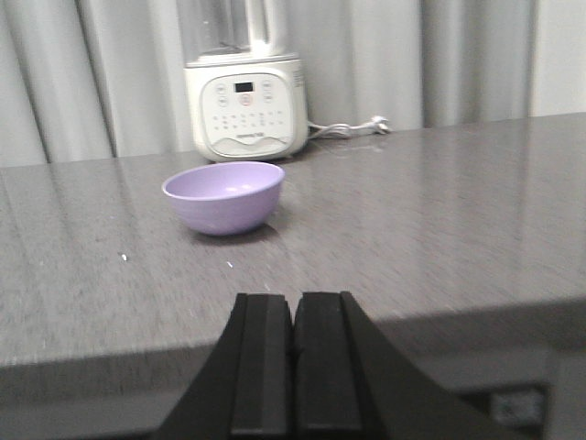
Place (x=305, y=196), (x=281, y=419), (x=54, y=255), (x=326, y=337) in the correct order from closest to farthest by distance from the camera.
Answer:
(x=281, y=419)
(x=326, y=337)
(x=54, y=255)
(x=305, y=196)

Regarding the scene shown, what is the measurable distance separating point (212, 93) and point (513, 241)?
0.488 meters

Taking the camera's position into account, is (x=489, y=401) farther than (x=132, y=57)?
No

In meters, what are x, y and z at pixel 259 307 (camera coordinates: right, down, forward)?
(-0.008, 0.024, 0.107)

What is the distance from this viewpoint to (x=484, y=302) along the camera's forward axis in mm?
340

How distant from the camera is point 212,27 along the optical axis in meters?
0.797

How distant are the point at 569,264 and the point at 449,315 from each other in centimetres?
12.7

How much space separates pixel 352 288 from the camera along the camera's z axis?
0.374 m

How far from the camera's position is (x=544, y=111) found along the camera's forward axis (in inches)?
37.37

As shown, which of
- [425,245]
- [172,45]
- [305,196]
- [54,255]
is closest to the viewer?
[425,245]

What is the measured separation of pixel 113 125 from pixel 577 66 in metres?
0.938

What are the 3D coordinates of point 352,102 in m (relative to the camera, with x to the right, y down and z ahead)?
(0.125, -0.212, 0.931)

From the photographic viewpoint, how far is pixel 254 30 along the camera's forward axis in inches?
29.64

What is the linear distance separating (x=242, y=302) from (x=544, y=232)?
1.370 feet

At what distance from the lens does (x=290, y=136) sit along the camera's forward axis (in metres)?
0.744

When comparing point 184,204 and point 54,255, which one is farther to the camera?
point 54,255

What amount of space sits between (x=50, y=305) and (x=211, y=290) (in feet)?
0.454

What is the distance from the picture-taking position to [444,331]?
342 millimetres

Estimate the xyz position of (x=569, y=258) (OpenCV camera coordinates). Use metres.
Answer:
(0.236, 0.046, 0.388)

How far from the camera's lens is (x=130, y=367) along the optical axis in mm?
333

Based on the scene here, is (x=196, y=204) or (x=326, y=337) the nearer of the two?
(x=326, y=337)

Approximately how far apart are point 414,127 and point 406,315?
673 millimetres

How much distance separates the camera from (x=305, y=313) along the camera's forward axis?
0.105m
